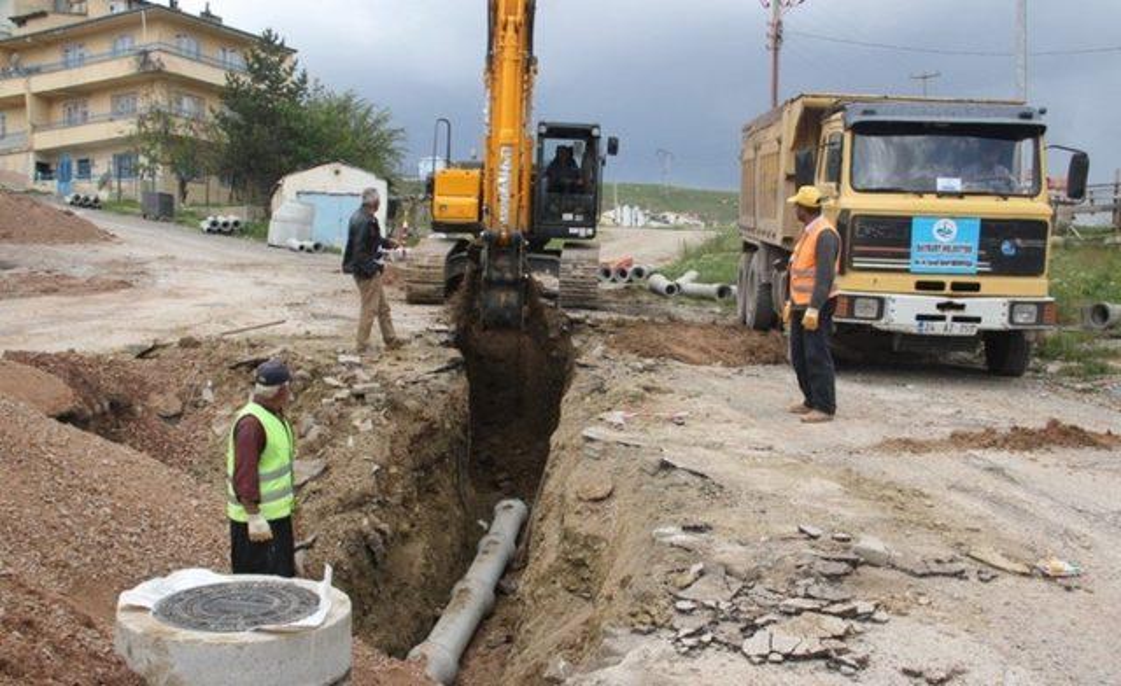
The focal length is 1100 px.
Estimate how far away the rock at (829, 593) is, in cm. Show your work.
Opposite edges: (805, 590), (853, 596)
Physical span ~ 22.6 cm
Apparent span = sqrt((853 - 805)**2 + (596 - 590)**2) = 48 px
Depth = focal length * physical span / apparent span = 1100 * 22.6 / 48 = 517.9 cm
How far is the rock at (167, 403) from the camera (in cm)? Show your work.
Opposite edges: (147, 404), (183, 404)
Physical span ~ 32.6 cm
Apparent span = 183 - 147 = 36 px
Depth = focal length * physical span / apparent span = 1100 * 32.6 / 36 = 996.1 cm
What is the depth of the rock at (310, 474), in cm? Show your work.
Opposite edges: (294, 467), (327, 467)
Physical span ~ 27.2 cm
Apparent span = 327 - 294 = 33 px
Depth = focal length * physical span / apparent span = 1100 * 27.2 / 33 = 906.7 cm
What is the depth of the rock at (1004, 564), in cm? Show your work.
Opposite edges: (970, 549), (1030, 575)
Physical span ~ 34.0 cm
Apparent span = sqrt((1030 - 970)**2 + (575 - 549)**2) = 65 px
Depth = focal length * physical span / apparent span = 1100 * 34.0 / 65 = 575.4 cm
